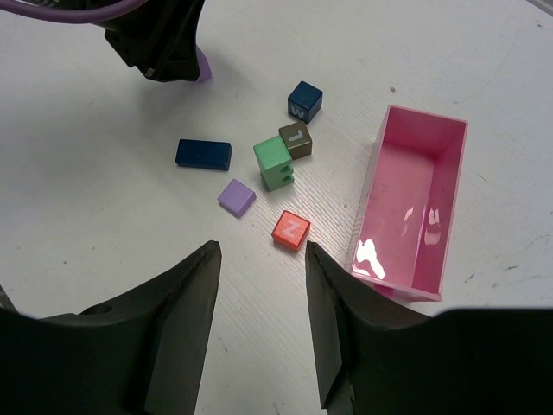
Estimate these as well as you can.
1. Down or up in the picture: which way must the blue brick at (306, 98) go to end up at the pink tray at (398, 250)?
down
2. Quick check: is the green block at (273, 157) within 10 in of the fingertips on the gripper, as the crow flies? Yes or no?
yes
3. Left or right: which way does the green block at (273, 157) travel to reach the pink tray at (398, 250) in this shot?
right
4. If the pink tray at (398, 250) stays put, which way does the blue brick at (306, 98) go to reach it, right or left?
right
